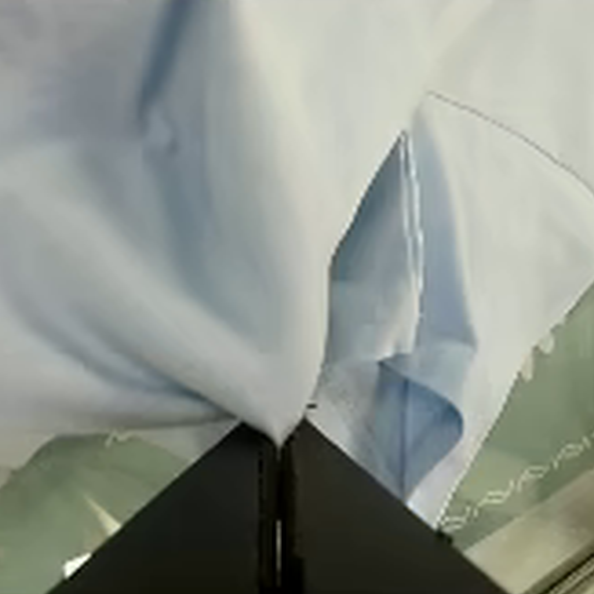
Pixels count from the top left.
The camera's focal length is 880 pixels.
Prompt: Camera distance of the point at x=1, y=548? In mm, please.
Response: About 258 millimetres.

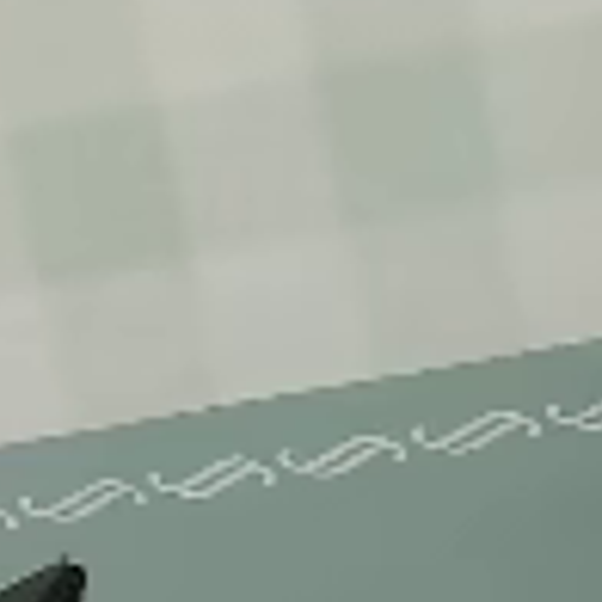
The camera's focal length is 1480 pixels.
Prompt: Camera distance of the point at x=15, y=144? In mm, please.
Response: About 371 millimetres.

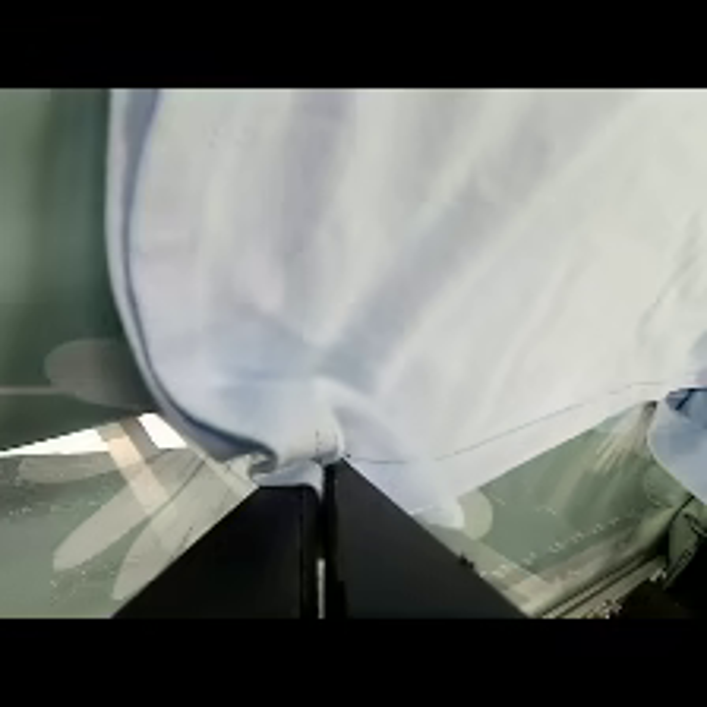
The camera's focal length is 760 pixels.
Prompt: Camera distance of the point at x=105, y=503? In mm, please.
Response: About 160 millimetres.

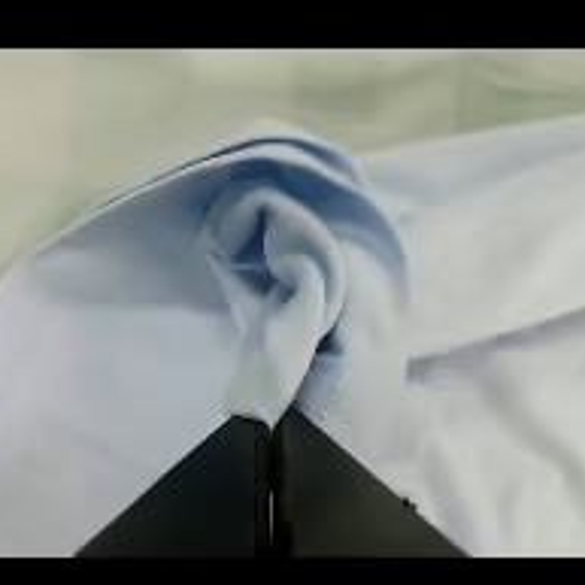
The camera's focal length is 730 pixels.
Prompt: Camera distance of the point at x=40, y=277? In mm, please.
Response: About 228 millimetres.

